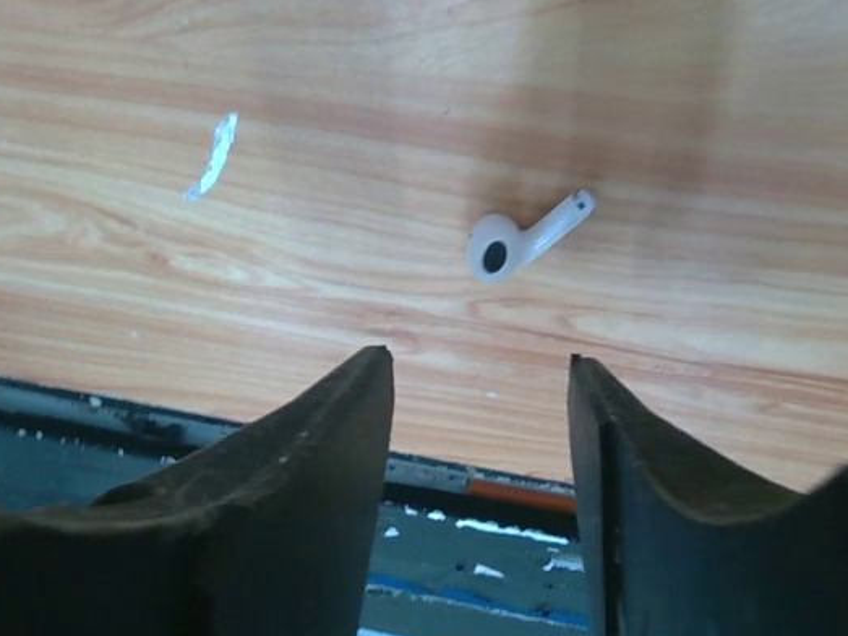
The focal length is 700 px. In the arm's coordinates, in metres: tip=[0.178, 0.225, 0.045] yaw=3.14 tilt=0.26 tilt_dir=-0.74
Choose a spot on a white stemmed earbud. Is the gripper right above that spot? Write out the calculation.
White stemmed earbud: at (505, 249)
Spot straight below the gripper: (509, 265)
Gap right in the image ≈ 0.002 m
Gap up in the image ≈ 0.015 m
Image right, in the arm's axes = (cos(yaw), sin(yaw)) = (cos(3.14), sin(3.14)) = (-1.000, 0.002)
Image up, in the arm's axes = (-sin(yaw), cos(yaw)) = (-0.002, -1.000)
Move = gap right * image right + gap up * image up = 0.002 * (-1.000, 0.002) + 0.015 * (-0.002, -1.000) = (-0.002, -0.015) m
Goal = tip + move = (0.178, 0.225) + (-0.002, -0.015) = (0.176, 0.210) m
Distance to move = sqrt((-0.002)^2 + (-0.015)^2) = 0.015 m
Lined up (within 0.02 m)? 0.015 < 0.02, so yes
